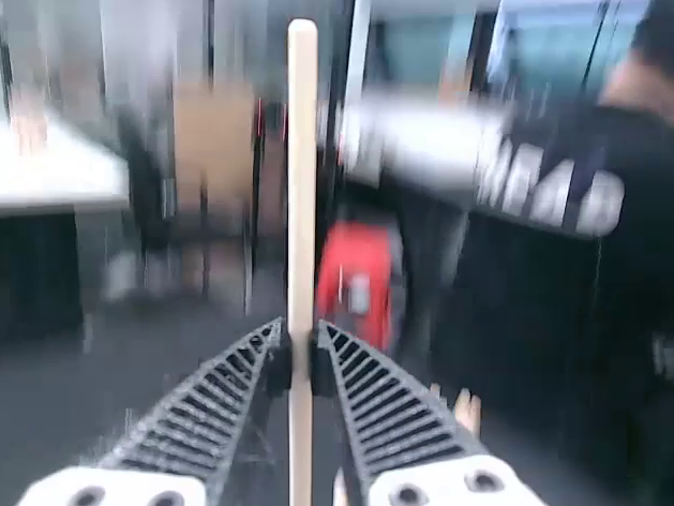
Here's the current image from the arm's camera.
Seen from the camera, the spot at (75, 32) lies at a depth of 222.7 centimeters.
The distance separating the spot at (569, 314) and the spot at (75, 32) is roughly 244.0 centimeters.
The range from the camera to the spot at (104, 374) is 55.2 centimeters.
